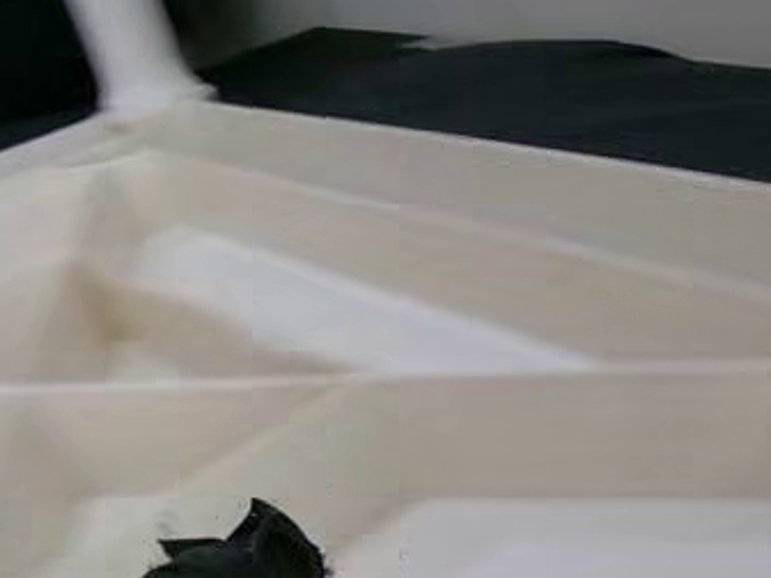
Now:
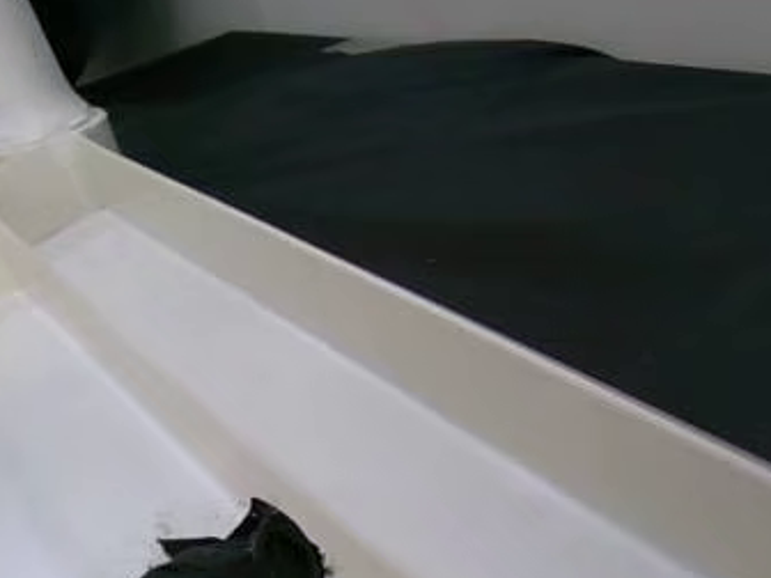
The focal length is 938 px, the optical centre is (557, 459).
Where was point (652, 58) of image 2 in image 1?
[717, 59]
